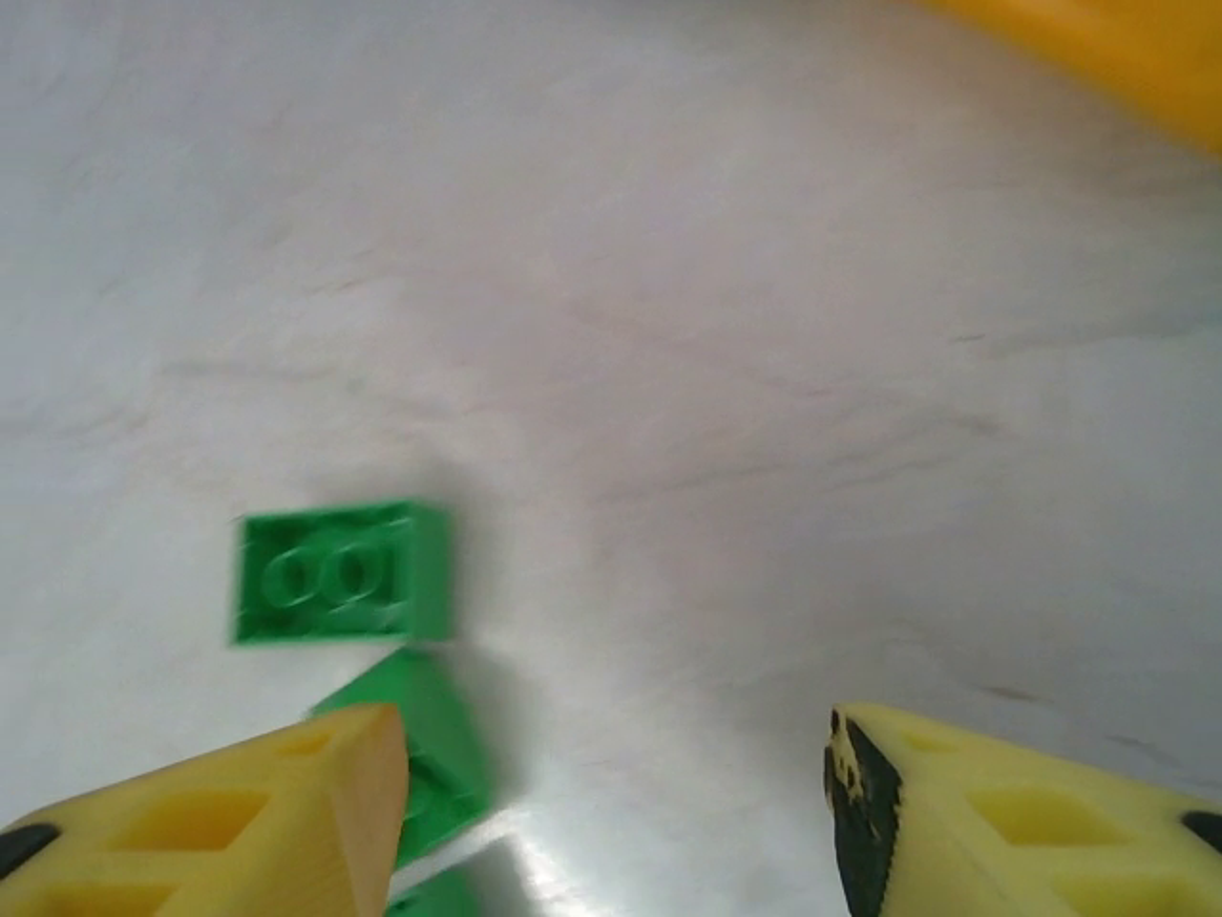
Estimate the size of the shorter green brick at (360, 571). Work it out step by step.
Physical size ~ 5.0 cm
Edges: (238, 573), (448, 570)
Size in the image = sqrt((448 - 238)**2 + (573 - 570)**2) = 210 px
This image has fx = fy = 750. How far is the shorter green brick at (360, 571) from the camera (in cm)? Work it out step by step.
Distance from the camera = focal length * physical size / size in the image = 750 * 5.0 / 210 = 17.9 cm
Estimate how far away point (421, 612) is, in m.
0.169
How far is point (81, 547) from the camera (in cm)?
22.8
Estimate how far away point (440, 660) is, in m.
0.183
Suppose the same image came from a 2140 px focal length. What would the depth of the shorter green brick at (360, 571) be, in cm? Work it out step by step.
Distance from the camera = focal length * physical size / size in the image = 2140 * 5.0 / 210 = 51.0 cm
